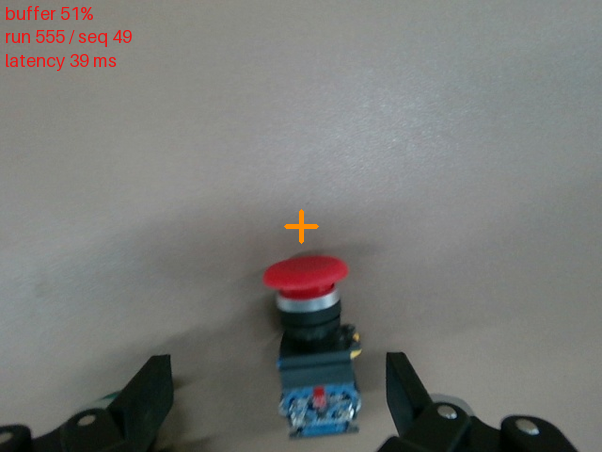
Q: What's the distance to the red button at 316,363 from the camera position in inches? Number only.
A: 6.6
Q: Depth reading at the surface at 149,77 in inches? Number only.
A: 7.1
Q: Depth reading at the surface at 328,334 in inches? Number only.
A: 6.8
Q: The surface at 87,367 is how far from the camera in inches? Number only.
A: 7.7
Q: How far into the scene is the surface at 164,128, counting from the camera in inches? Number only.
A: 7.2
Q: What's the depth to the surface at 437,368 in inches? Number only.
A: 7.6
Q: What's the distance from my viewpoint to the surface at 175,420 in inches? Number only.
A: 7.8
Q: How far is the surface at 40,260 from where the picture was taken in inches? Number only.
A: 7.5
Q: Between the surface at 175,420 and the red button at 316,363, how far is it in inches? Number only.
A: 3.7
